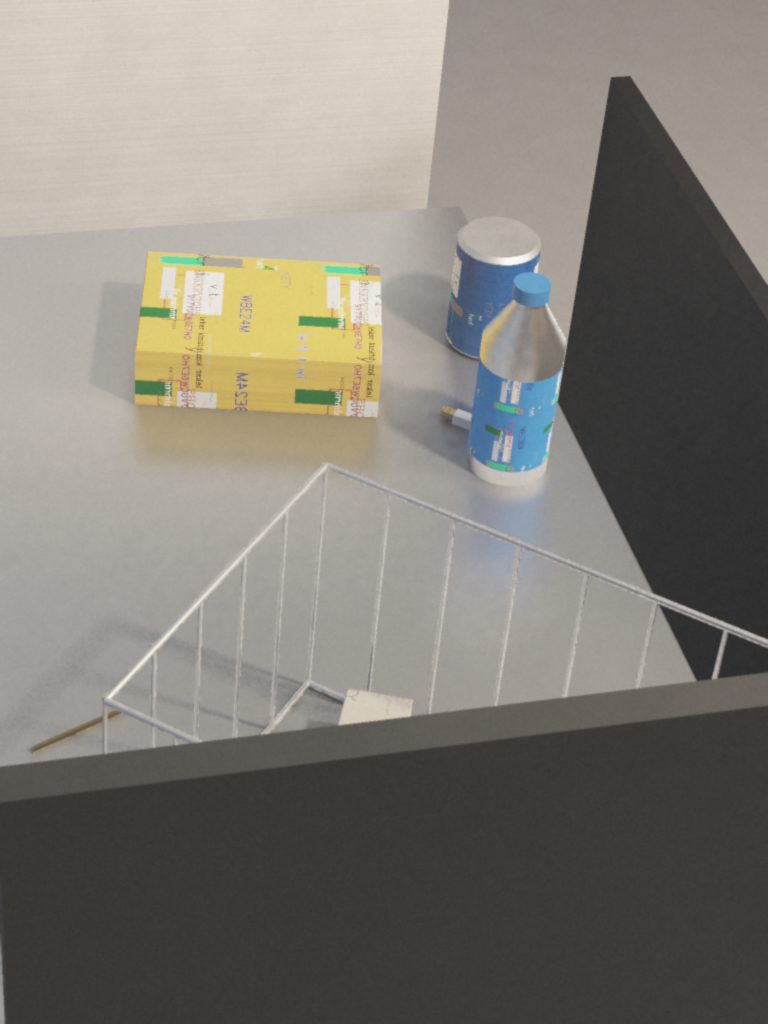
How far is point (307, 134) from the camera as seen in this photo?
2.232 metres

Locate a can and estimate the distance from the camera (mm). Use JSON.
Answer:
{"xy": [486, 276], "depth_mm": 1909}

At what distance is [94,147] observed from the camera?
7.158 feet

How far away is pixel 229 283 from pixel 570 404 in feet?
1.753

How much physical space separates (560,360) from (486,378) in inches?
2.42

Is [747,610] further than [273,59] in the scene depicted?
No

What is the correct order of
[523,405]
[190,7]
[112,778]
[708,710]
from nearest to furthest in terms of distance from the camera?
[112,778] → [708,710] → [523,405] → [190,7]

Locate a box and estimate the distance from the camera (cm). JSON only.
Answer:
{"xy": [259, 335], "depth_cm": 187.2}

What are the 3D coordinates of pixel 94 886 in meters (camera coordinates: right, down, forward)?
(-0.125, 0.161, 0.948)

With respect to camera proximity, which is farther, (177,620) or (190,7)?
(190,7)

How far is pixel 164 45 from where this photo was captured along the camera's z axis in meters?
2.128

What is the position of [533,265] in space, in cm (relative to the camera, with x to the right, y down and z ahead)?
(13.0, -21.5, 191.8)

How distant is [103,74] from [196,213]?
19.1cm

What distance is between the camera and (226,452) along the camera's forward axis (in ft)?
6.037

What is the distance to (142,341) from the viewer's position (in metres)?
1.852

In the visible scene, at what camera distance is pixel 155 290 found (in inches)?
75.25

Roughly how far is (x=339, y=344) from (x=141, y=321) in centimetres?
17.0

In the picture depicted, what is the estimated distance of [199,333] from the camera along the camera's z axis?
73.53 inches

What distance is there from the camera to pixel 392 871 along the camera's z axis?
99.1 cm
